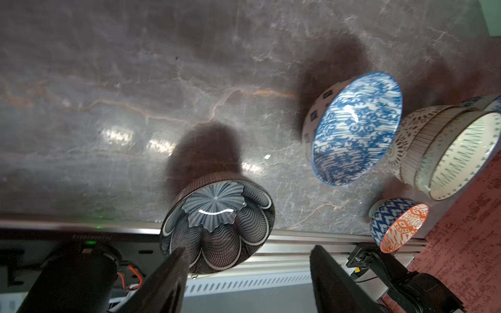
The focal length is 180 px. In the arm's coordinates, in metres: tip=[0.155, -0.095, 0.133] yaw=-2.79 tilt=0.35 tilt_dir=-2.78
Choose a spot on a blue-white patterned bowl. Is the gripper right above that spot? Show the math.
Blue-white patterned bowl: pixel (355, 131)
Going straight down, the gripper lands at: (222, 183)
Error right in the picture: about 0.187 m
Error up in the picture: about 0.010 m
Picture right, in the arm's axes = (cos(yaw), sin(yaw)) = (cos(-2.79), sin(-2.79)) = (-0.939, -0.344)
Picture up, in the arm's axes = (-sin(yaw), cos(yaw)) = (0.344, -0.939)
Move = error right * picture right + error up * picture up = 0.187 * (-0.939, -0.344) + 0.010 * (0.344, -0.939) = (-0.172, -0.074) m
New position = tip + move = (0.155, -0.095) + (-0.172, -0.074) = (-0.017, -0.169) m
Distance to move = sqrt((-0.172)^2 + (-0.074)^2) = 0.187 m
Lined up (within 0.02 m)? 0.187 >= 0.02, so no
